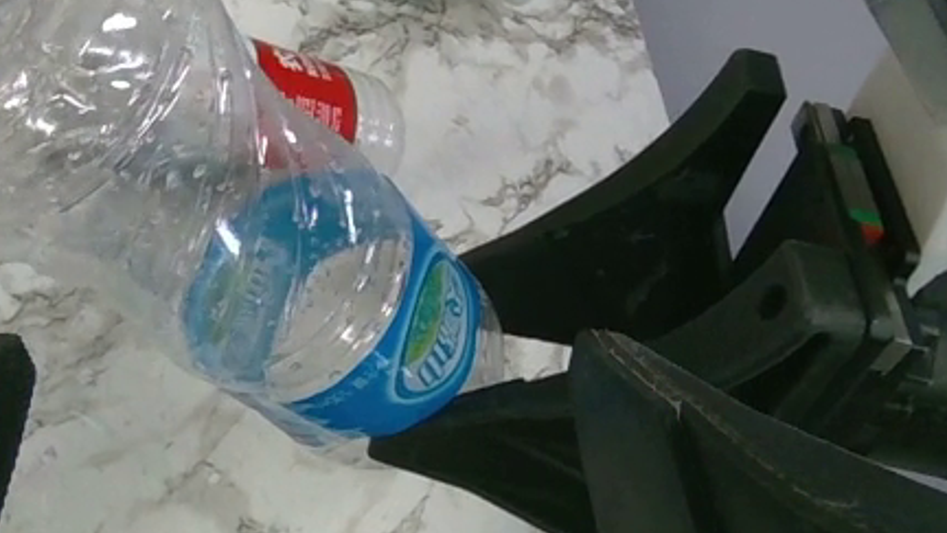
Question: fingertips to the blue label at <406, 356>, forward component along the gripper's axis only?
Answer: 3.8 centimetres

Question: The blue label at <406, 356> sits on which side of the fingers, left or right?
Answer: right

